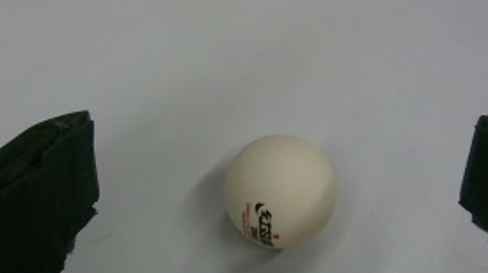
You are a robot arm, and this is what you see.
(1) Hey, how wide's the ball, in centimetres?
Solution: ~3.8 cm.
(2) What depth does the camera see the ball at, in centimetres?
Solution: ~12.2 cm.
